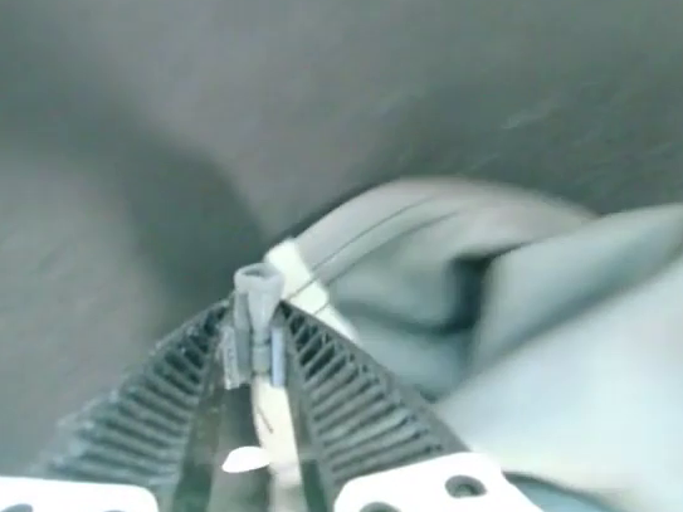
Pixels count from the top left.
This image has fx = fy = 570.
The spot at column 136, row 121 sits 17.9 cm from the camera.
